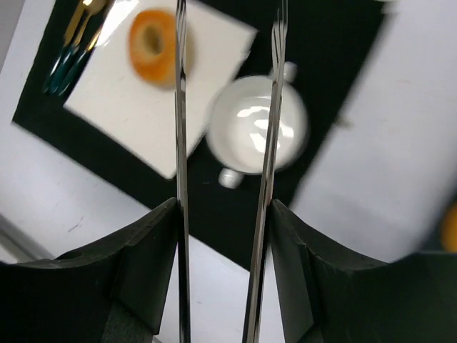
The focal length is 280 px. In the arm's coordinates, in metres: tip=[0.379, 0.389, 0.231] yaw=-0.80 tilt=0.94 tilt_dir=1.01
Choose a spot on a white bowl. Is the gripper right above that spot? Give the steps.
White bowl: pixel (257, 132)
Spot straight below the gripper: (280, 190)
Error right in the picture: about -0.026 m
Error up in the picture: about 0.069 m
Picture right, in the arm's axes = (cos(yaw), sin(yaw)) = (cos(-0.80), sin(-0.80)) = (0.697, -0.717)
Picture up, in the arm's axes = (-sin(yaw), cos(yaw)) = (0.717, 0.697)
Move = error right * picture right + error up * picture up = -0.026 * (0.697, -0.717) + 0.069 * (0.717, 0.697) = (0.031, 0.067) m
Goal = tip + move = (0.379, 0.389) + (0.031, 0.067) = (0.410, 0.456) m
Distance to move = sqrt(0.031^2 + 0.067^2) = 0.074 m
Lined up (within 0.02 m)? 0.074 >= 0.02, so no
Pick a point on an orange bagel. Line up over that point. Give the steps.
Orange bagel: pixel (152, 45)
Spot straight below the gripper: (280, 190)
Error right in the picture: about -0.148 m
Error up in the picture: about 0.176 m
Picture right, in the arm's axes = (cos(yaw), sin(yaw)) = (cos(-0.80), sin(-0.80)) = (0.697, -0.717)
Picture up, in the arm's axes = (-sin(yaw), cos(yaw)) = (0.717, 0.697)
Move = error right * picture right + error up * picture up = -0.148 * (0.697, -0.717) + 0.176 * (0.717, 0.697) = (0.023, 0.229) m
Goal = tip + move = (0.379, 0.389) + (0.023, 0.229) = (0.402, 0.618) m
Distance to move = sqrt(0.023^2 + 0.229^2) = 0.230 m
Lined up to begin with (within 0.02 m)? 0.230 >= 0.02, so no
